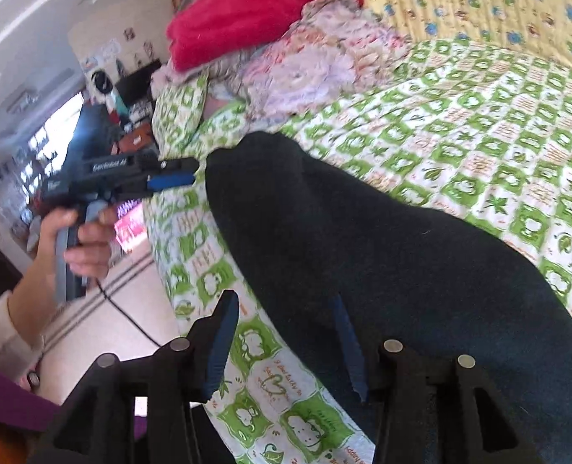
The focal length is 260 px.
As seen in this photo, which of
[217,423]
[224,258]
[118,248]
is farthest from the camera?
[118,248]

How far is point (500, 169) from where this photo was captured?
0.20 metres

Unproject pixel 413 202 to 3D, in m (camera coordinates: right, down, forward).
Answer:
(0.120, -0.027, 0.222)

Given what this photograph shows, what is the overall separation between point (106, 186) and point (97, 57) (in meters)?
2.94

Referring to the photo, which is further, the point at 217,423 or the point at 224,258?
the point at 224,258

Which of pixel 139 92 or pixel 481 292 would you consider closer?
pixel 481 292

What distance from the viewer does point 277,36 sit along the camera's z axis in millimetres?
463

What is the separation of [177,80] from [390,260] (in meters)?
0.56

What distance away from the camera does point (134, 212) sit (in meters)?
1.79

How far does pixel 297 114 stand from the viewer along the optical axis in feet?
1.39

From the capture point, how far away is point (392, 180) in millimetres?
253

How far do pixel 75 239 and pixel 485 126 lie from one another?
0.51 meters

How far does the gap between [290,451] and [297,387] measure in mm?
48

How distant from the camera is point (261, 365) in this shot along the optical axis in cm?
16.5

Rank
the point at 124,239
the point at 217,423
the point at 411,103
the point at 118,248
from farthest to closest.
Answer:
1. the point at 118,248
2. the point at 124,239
3. the point at 411,103
4. the point at 217,423

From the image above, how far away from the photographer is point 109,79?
6.131ft

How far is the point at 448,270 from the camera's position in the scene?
0.489 ft

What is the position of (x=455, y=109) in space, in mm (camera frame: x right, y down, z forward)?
(251, -181, 289)

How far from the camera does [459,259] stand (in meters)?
0.15

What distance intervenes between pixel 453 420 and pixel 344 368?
9.9 cm

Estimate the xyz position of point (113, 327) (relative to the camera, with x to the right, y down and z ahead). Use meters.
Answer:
(-1.217, 0.678, 1.429)

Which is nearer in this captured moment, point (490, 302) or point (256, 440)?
point (490, 302)

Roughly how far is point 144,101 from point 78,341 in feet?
7.61
